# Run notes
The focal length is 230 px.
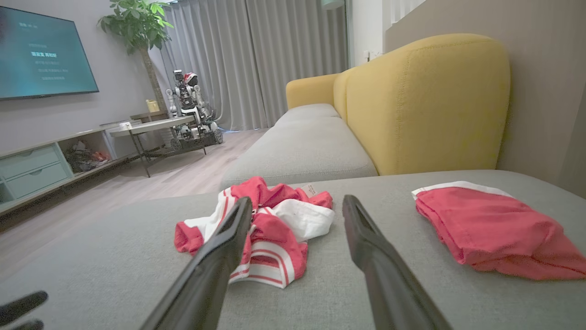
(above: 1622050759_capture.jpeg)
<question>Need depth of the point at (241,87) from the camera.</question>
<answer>3.72 m</answer>
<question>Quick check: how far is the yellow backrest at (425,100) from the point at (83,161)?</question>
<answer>2.82 m</answer>
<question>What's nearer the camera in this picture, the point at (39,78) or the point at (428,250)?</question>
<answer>The point at (428,250)</answer>
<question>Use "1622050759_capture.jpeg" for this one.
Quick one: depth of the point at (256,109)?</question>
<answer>3.81 m</answer>
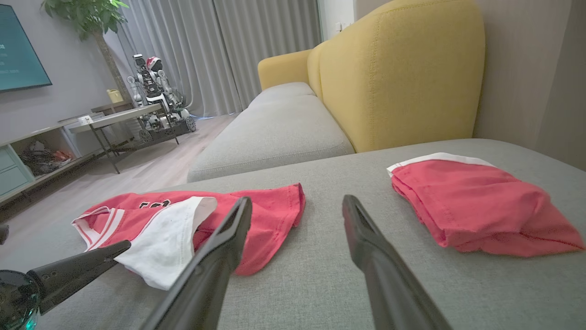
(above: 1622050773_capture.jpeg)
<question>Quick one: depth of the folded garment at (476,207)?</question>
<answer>0.22 m</answer>
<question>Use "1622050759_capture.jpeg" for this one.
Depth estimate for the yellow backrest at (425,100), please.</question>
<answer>0.58 m</answer>
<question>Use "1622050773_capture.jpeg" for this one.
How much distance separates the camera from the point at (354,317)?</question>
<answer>0.20 m</answer>
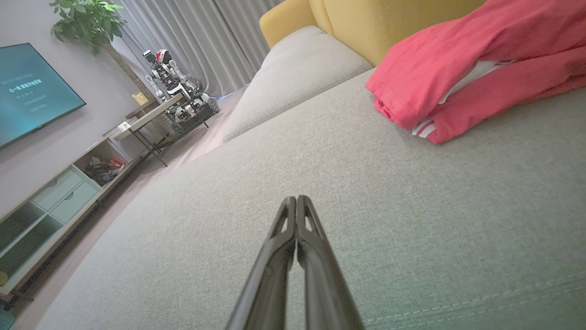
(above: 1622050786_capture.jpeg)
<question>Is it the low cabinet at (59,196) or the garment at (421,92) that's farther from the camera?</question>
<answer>The low cabinet</answer>
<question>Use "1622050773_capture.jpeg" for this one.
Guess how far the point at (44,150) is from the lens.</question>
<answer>1.97 m</answer>
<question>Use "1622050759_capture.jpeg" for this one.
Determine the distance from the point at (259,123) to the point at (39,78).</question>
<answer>2.62 m</answer>
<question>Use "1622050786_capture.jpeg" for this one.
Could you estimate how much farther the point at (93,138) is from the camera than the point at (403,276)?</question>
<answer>2.27 m</answer>
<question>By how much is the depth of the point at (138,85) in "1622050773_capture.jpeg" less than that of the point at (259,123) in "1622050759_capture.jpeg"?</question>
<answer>1.35 m</answer>
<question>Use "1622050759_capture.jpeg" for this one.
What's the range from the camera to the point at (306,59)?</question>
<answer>3.51 m</answer>
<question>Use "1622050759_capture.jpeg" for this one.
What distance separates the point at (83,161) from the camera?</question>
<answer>2.13 m</answer>
